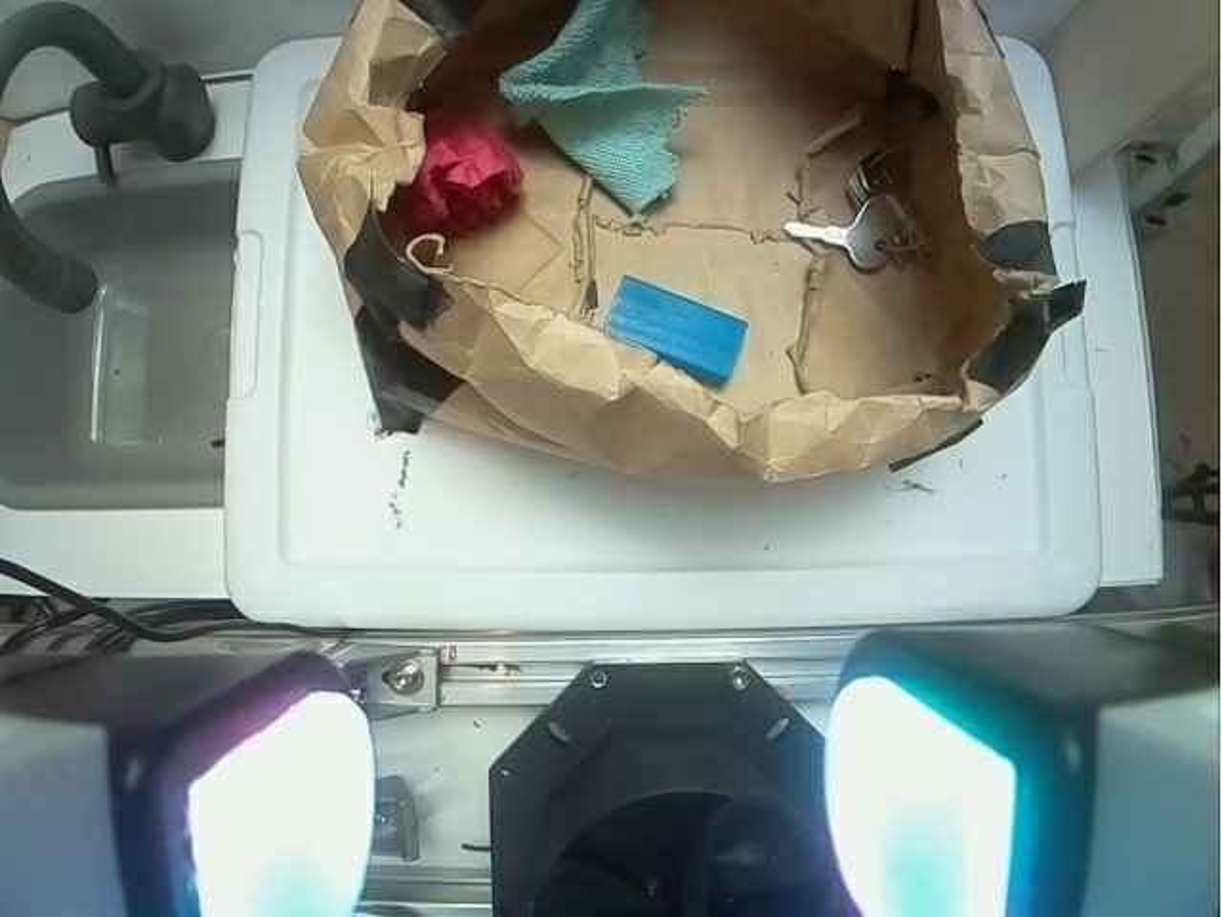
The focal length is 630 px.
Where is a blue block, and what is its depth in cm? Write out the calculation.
Pixel: (674, 325)
Edge pixels: (612, 308), (740, 358)
Size in the image = √((740 - 612)² + (358 - 308)²) = 137 px
True size ≈ 6.3 cm
Distance = focal length · true size / size in the image = 630 · 6.3 / 137 = 29.0 cm
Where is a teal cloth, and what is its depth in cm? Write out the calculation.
Pixel: (602, 98)
Edge pixels: (558, 35), (676, 160)
Size in the image = √((676 - 558)² + (160 - 35)²) = 172 px
True size ≈ 7.4 cm
Distance = focal length · true size / size in the image = 630 · 7.4 / 172 = 27.1 cm
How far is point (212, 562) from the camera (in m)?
0.29
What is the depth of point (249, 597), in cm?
28.6
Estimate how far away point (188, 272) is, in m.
0.31
